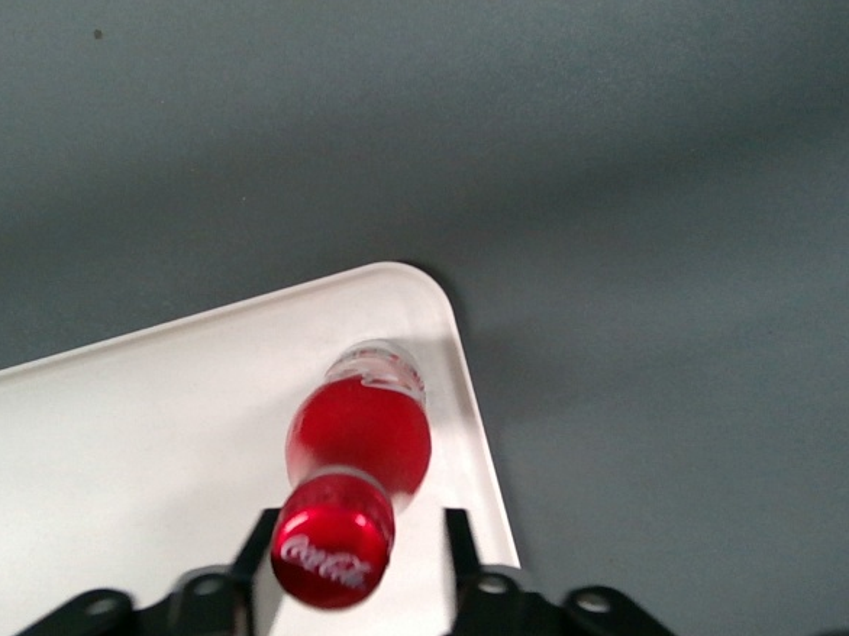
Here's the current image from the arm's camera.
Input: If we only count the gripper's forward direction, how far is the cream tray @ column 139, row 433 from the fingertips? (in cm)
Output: Estimated 14.7 cm.
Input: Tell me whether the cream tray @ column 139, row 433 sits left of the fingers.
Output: yes
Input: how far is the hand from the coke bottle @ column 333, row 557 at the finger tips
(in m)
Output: Around 0.031 m, I'd say.
